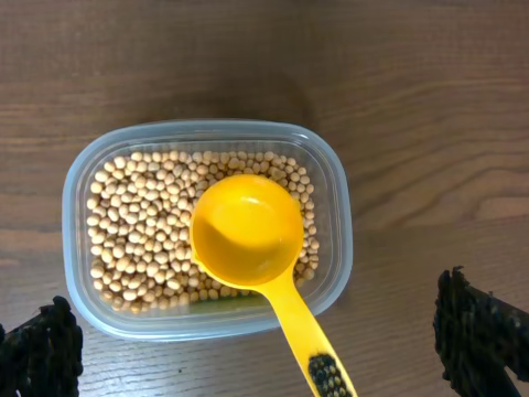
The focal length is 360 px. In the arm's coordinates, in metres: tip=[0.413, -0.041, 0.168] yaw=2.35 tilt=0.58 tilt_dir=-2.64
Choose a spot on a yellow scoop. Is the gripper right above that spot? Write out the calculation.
Yellow scoop: pixel (254, 248)
Spot straight below the gripper: (208, 279)
Error right in the image: about 0.025 m
Error up in the image: about 0.019 m
Image right, in the arm's axes = (cos(yaw), sin(yaw)) = (cos(2.35), sin(2.35)) = (-0.703, 0.711)
Image up, in the arm's axes = (-sin(yaw), cos(yaw)) = (-0.711, -0.703)
Move = error right * image right + error up * image up = 0.025 * (-0.703, 0.711) + 0.019 * (-0.711, -0.703) = (-0.031, 0.004) m
Target = tip + move = (0.413, -0.041) + (-0.031, 0.004) = (0.382, -0.037) m
Length of the move = sqrt((-0.031)^2 + 0.004^2) = 0.031 m
Lined up (within 0.02 m)? 0.031 >= 0.02, so no
